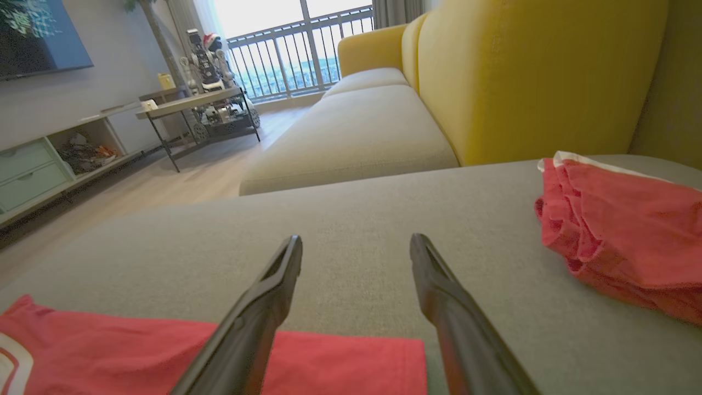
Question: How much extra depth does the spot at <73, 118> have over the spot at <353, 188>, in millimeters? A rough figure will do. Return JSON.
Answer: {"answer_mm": 1739}

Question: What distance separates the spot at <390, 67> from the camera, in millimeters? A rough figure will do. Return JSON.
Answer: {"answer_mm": 2466}

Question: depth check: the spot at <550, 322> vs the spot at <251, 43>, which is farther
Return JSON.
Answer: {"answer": "spot at <251, 43>"}

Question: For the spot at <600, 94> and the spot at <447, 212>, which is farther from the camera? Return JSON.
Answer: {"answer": "spot at <600, 94>"}

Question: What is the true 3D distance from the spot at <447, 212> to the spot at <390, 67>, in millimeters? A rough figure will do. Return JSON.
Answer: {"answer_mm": 2473}

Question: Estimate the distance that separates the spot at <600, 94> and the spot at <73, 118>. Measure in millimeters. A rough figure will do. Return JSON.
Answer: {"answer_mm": 3257}

